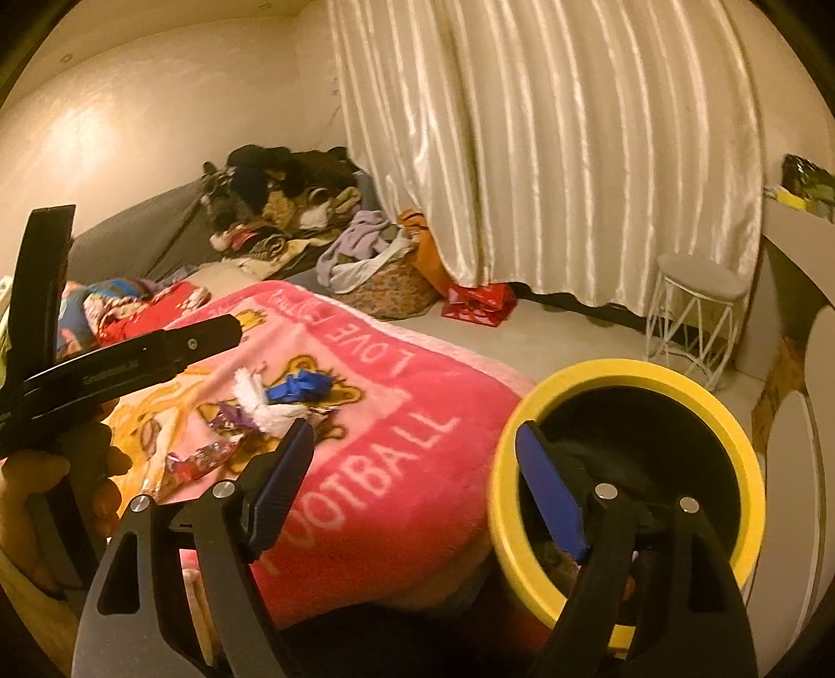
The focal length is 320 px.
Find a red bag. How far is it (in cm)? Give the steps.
Pixel: (488, 304)
Edge pixels: (444, 305), (515, 305)
Size in the image = 515 - 444 = 71 px
True size ~ 36.1 cm
Depth = focal length * true size / size in the image = 320 * 36.1 / 71 = 162.7 cm
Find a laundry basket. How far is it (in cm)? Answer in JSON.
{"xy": [639, 410], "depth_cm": 27.3}
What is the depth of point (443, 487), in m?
0.263
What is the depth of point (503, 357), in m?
1.275
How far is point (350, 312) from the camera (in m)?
0.577
